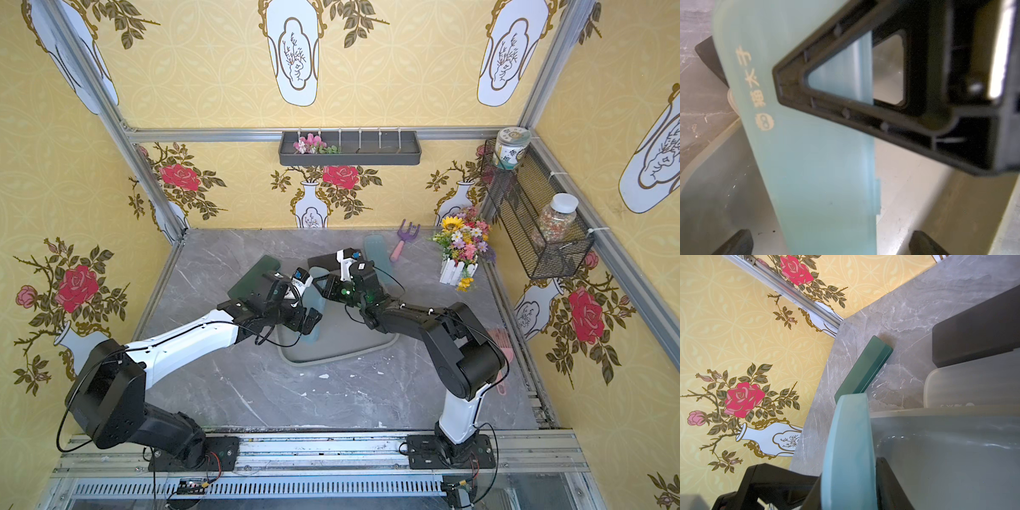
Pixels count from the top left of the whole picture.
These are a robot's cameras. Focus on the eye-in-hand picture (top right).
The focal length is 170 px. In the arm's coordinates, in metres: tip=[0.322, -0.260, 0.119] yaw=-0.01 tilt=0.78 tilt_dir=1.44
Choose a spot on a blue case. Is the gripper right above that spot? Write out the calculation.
Blue case: pixel (815, 181)
Going straight down, the gripper lands at: (824, 233)
Offset right in the picture ~ -0.007 m
Offset up in the picture ~ 0.030 m
Picture right, in the arm's axes = (cos(yaw), sin(yaw)) = (cos(-0.01), sin(-0.01)) = (1.000, -0.010)
Picture up, in the arm's axes = (-sin(yaw), cos(yaw)) = (0.010, 1.000)
Move = offset right * picture right + offset up * picture up = -0.007 * (1.000, -0.010) + 0.030 * (0.010, 1.000) = (-0.007, 0.030) m
Goal = tip + move = (0.322, -0.260) + (-0.007, 0.030) = (0.315, -0.230) m
Length of the move = sqrt((-0.007)**2 + 0.030**2) = 0.031 m
Lined up (within 0.02 m)? 0.031 >= 0.02, so no
